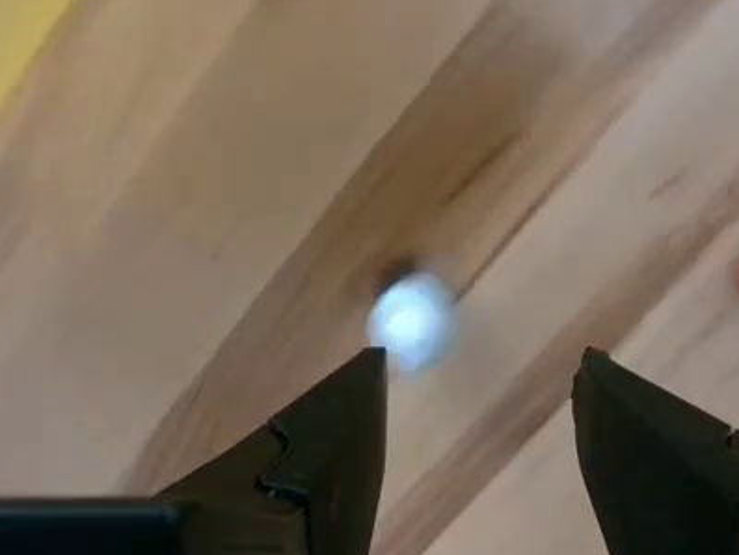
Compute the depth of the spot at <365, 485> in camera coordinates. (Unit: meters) 0.084 meters
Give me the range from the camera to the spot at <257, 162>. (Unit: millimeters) 159 millimeters
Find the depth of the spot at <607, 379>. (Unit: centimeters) 9.0 centimeters
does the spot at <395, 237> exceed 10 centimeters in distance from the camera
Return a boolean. True
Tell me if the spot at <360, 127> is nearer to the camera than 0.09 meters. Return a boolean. False
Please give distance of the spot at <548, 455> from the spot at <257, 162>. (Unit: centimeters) 11.8 centimeters
